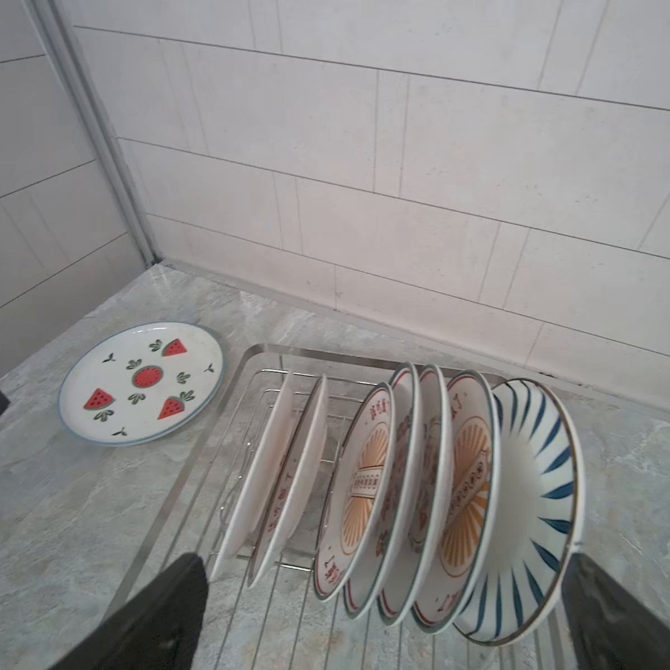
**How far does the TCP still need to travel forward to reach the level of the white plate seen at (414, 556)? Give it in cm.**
approximately 10.0 cm

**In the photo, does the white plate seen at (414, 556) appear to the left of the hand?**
no

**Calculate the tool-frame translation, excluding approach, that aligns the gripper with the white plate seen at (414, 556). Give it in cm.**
right: 2.8 cm; down: 12.5 cm

